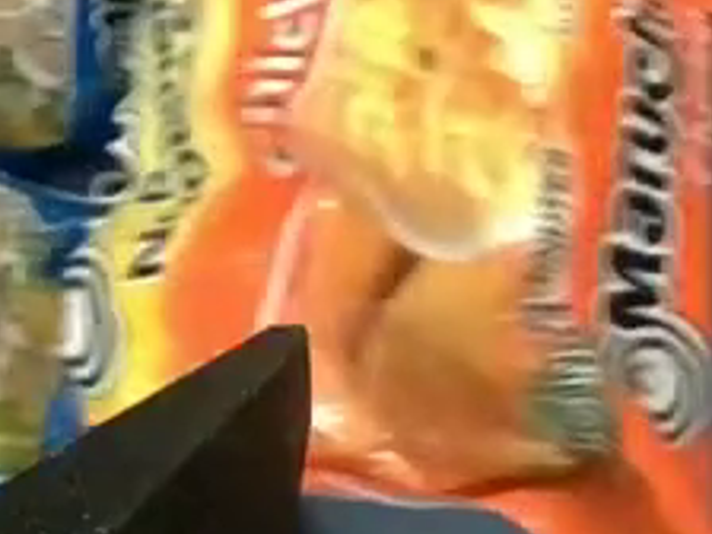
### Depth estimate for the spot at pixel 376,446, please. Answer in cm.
The depth is 12.4 cm.

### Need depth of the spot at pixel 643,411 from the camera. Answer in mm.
It's about 107 mm away.

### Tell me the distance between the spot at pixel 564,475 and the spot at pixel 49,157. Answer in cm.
Best guess: 17.6 cm.

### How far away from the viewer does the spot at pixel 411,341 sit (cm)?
It's about 12.1 cm away.

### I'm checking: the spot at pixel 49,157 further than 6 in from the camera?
Yes.

